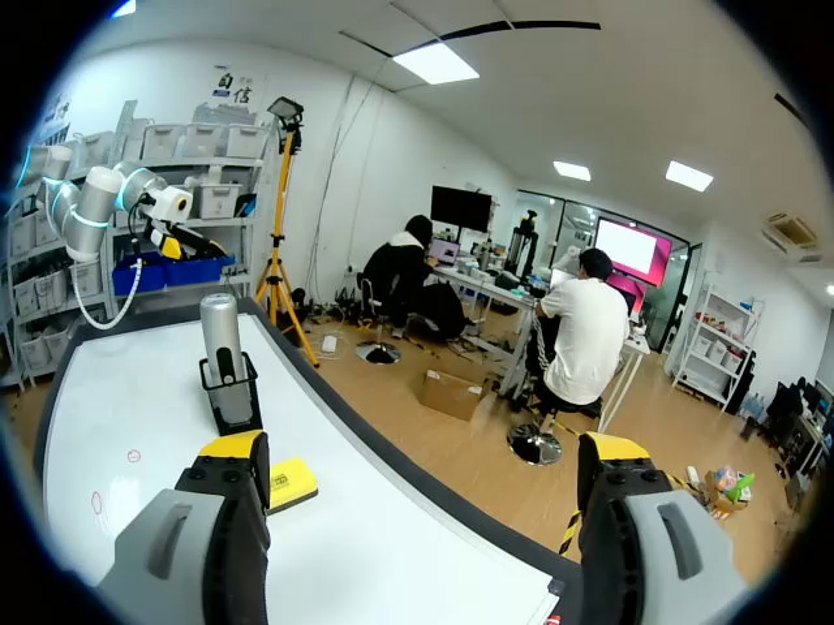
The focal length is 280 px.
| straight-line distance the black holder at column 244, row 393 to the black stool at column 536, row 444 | 1.60 meters |
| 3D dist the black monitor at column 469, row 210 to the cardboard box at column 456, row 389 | 1.64 meters |
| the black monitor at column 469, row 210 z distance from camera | 2.37 meters |
